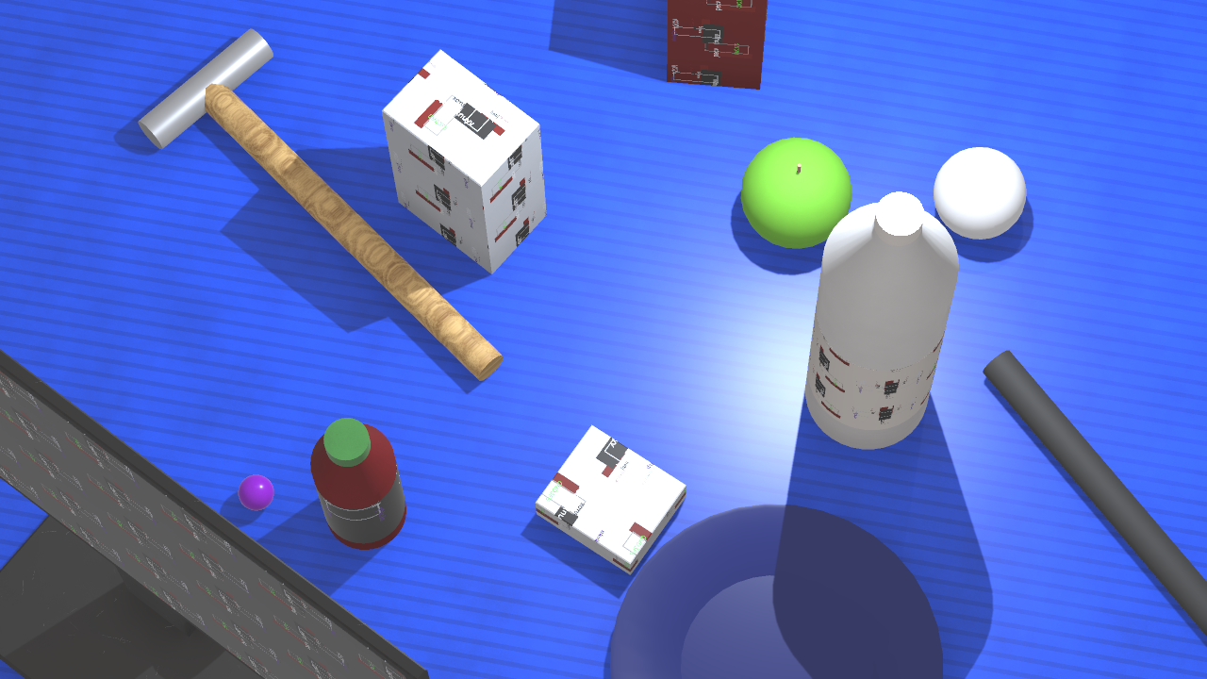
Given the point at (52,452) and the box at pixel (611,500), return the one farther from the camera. the box at pixel (611,500)
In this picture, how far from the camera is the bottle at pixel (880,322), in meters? 1.93 m
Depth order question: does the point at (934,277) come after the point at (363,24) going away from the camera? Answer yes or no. no
